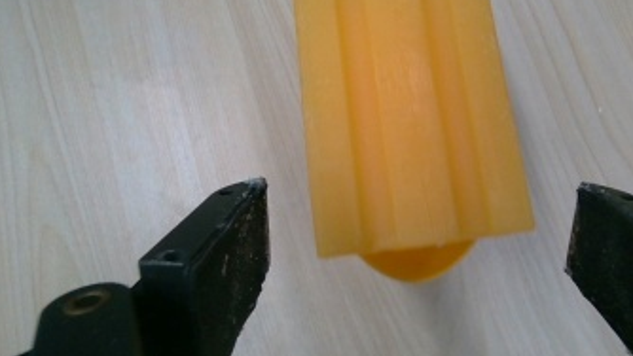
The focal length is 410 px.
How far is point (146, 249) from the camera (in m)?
0.207
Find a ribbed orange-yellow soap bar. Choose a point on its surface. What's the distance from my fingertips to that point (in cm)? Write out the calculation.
Where the fingertips would meet: pixel (410, 203), depth ≈ 11.2 cm
Ribbed orange-yellow soap bar: pixel (419, 180), depth ≈ 13.0 cm
Ahead = object depth − fingertip depth = 13.0 − 11.2 = 1.8 cm
Right of the fingertips ≈ 0.4 cm
Down from the fingertips ≈ -0.6 cm
Distance = √(ahead² + right² + down²) = √(1.8² + 0.4² + (-0.6)²) = 1.9 cm
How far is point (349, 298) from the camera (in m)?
0.206
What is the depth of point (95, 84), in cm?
22.3
